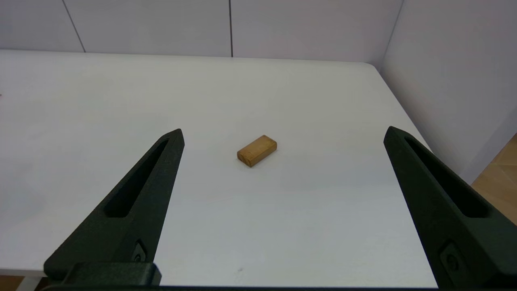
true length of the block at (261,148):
59 mm
